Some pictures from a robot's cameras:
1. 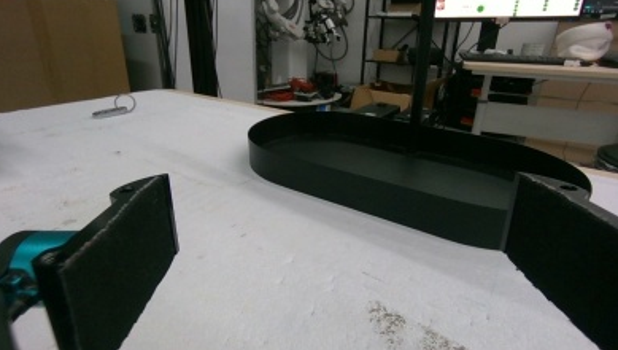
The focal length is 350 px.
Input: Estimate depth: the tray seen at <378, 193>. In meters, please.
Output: 0.251 m.
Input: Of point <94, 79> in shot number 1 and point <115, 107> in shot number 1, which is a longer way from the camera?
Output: Point <94, 79> in shot number 1.
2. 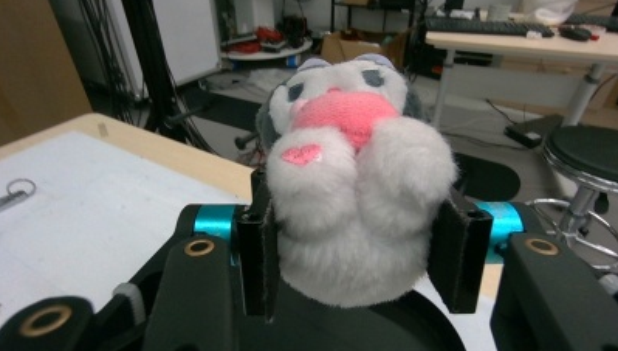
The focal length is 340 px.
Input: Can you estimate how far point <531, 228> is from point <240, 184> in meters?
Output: 0.461 m.
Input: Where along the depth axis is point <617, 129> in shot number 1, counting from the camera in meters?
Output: 1.525 m.
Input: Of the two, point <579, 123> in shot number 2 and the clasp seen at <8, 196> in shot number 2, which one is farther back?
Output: Point <579, 123> in shot number 2.
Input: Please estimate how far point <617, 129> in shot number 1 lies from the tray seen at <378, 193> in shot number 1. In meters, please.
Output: 1.829 m.
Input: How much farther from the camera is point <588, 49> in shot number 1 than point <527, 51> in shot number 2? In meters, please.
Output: 0.296 m.
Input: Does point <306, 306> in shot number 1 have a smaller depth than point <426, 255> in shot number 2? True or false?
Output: False.
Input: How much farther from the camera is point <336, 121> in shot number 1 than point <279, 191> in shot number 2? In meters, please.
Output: 0.338 m.
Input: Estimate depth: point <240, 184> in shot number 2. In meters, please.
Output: 0.513 m.
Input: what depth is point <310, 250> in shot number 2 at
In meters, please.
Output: 0.080 m.
